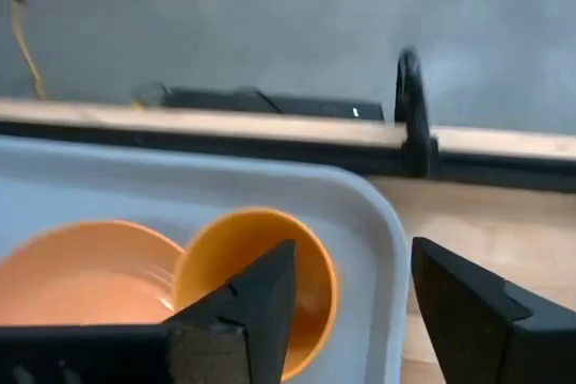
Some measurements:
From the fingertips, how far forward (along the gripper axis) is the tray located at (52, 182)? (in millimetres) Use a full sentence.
Along the gripper's pointing direction, the tray located at (52, 182) lies ahead of the fingertips by 198 millimetres.

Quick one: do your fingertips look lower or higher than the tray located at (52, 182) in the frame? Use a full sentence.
The fingertips are lower in the frame.

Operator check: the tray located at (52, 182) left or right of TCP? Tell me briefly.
The tray located at (52, 182) lies to the gripper's left.

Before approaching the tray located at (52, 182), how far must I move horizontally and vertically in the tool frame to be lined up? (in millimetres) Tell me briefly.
Move 258 millimetres to the left and 45 millimetres down.

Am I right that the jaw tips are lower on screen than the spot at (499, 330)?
No.

